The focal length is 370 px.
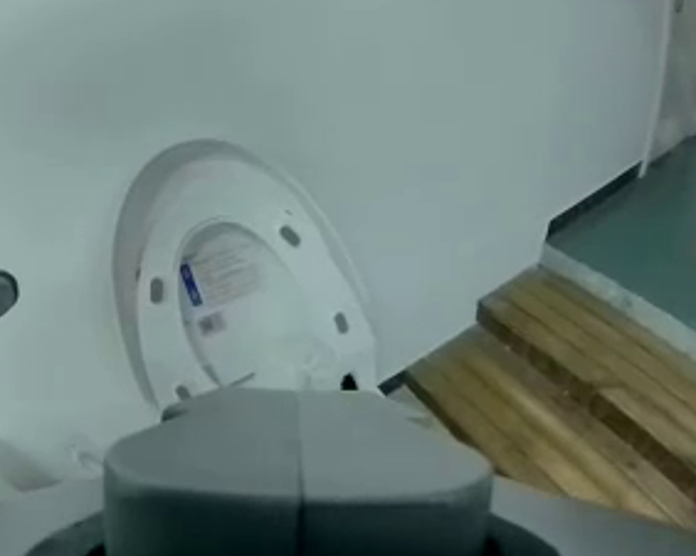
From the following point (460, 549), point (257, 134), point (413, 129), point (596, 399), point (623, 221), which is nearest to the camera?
point (460, 549)

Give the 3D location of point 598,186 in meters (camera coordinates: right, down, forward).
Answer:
(1.104, -0.392, 1.485)

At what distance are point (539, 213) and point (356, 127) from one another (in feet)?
2.896

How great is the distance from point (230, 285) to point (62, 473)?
27.93 inches

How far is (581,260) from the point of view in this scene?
1327 millimetres

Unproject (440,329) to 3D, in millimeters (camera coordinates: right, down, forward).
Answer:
(324, 180, 1292)

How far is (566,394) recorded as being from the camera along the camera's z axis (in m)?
1.107

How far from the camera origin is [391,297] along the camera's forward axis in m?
1.060

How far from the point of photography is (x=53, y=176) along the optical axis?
478mm

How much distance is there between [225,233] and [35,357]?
0.468 metres

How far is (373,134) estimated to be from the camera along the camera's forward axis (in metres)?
0.776

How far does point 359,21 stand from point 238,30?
0.242 meters

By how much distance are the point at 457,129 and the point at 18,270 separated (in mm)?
1005

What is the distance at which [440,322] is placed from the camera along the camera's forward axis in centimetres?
126.8

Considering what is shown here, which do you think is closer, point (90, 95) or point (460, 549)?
point (460, 549)

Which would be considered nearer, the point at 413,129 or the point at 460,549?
the point at 460,549

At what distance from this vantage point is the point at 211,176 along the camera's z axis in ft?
1.855

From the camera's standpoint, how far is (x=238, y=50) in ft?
1.805

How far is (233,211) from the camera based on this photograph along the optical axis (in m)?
0.573

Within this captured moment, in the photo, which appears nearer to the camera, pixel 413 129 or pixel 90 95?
pixel 90 95

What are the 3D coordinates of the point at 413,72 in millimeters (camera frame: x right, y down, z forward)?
(150, -443, 755)

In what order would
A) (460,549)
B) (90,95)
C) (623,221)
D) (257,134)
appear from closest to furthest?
1. (460,549)
2. (90,95)
3. (257,134)
4. (623,221)

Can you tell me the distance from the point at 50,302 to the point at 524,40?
1.284 meters
